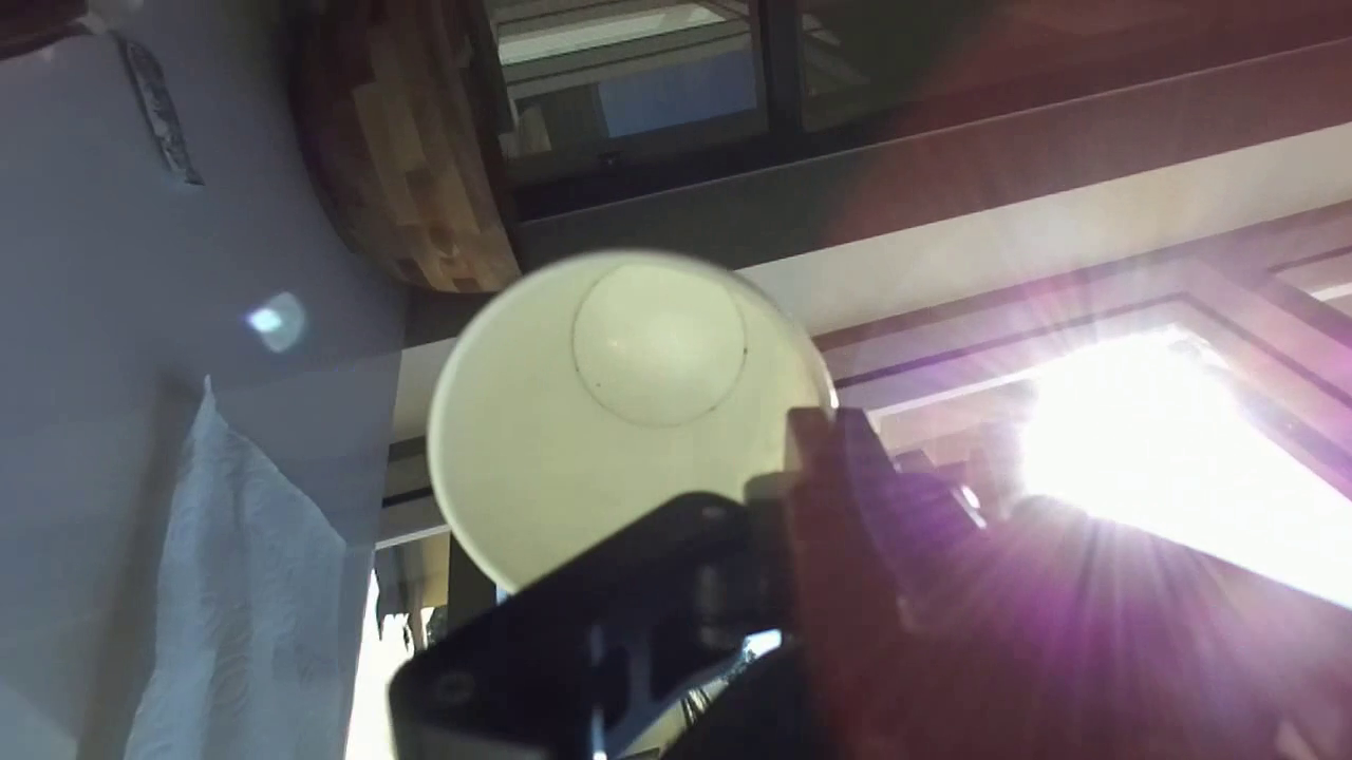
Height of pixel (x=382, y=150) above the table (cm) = 7.3
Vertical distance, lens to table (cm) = 20.3
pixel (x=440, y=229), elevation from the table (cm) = 9.6
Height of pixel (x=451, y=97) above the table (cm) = 13.5
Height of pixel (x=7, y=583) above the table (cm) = 0.0
